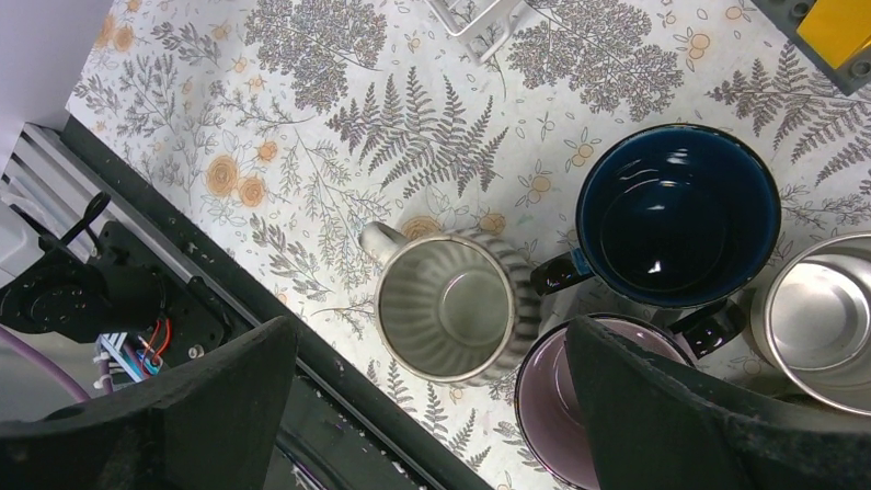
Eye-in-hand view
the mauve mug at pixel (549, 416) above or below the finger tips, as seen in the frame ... Below.
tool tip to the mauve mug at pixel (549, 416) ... 5.7 in.
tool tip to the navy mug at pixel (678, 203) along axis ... 5.4 in.
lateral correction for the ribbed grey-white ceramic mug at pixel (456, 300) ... Right.
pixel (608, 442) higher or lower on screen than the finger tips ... Lower.
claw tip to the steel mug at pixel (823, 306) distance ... 10.1 in.
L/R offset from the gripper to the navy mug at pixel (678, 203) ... 6.0 in to the right.
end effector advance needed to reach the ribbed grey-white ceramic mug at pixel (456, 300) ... 4.9 in.
